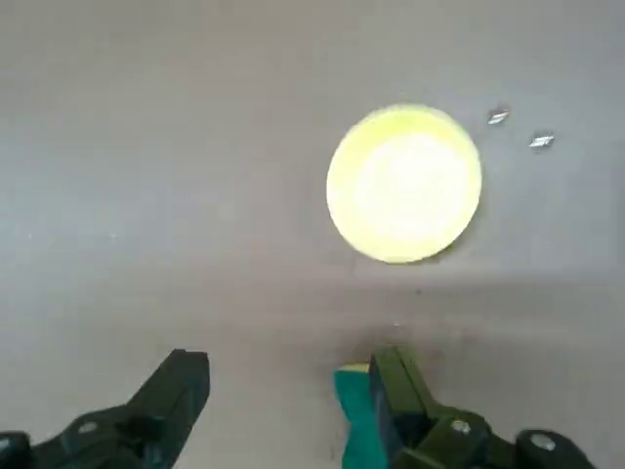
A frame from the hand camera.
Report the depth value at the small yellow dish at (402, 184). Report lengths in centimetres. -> Close to 33.2 centimetres.
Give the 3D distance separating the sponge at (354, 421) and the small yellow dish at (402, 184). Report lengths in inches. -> ~8.4 inches
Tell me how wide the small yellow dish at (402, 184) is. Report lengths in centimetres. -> Just about 12.1 centimetres.
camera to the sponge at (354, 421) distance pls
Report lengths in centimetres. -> It's 33.0 centimetres away.
